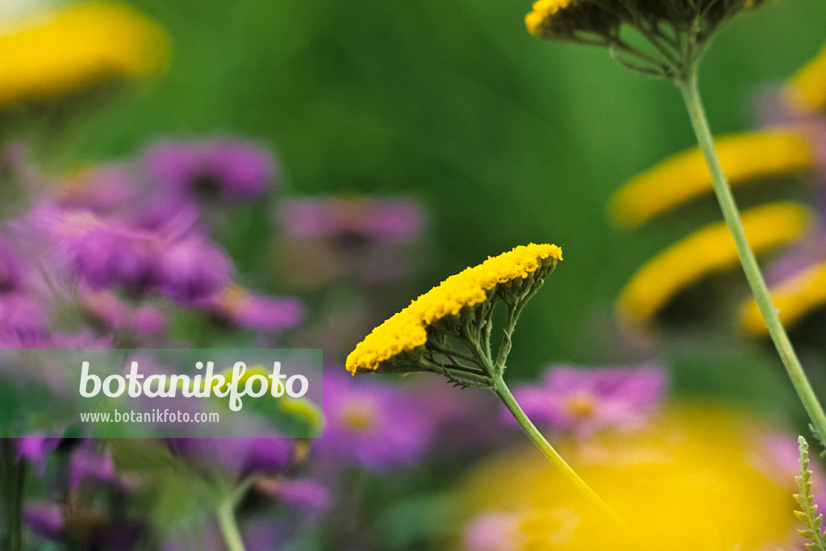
Length of the purple aster flower seen at <593, 398>, in mm?
58
Work out how far the purple aster flower seen at <593, 398> is from the camera's viewpoint. In mm, please.
473
